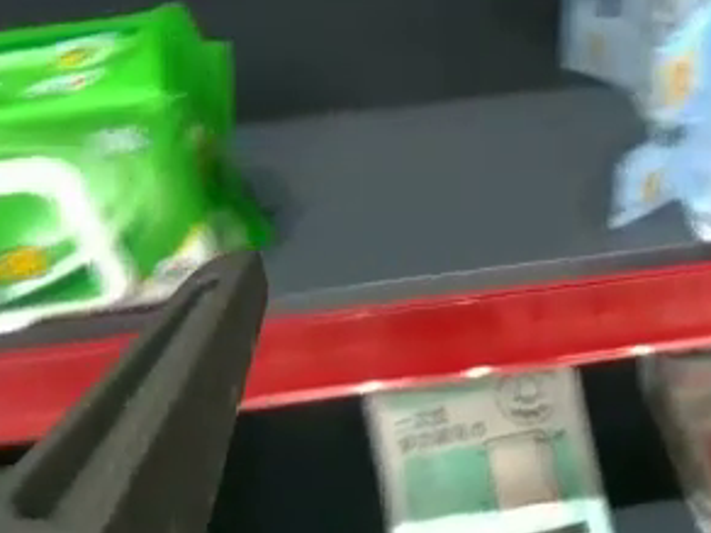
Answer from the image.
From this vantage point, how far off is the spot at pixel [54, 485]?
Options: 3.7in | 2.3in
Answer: 3.7in
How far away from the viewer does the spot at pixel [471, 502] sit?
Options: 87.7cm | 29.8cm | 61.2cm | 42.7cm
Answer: 61.2cm
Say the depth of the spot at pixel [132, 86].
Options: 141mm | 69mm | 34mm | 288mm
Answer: 288mm
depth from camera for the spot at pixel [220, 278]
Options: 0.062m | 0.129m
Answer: 0.129m
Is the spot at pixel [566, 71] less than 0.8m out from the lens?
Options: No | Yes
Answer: Yes
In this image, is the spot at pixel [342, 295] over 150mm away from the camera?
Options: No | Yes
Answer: Yes
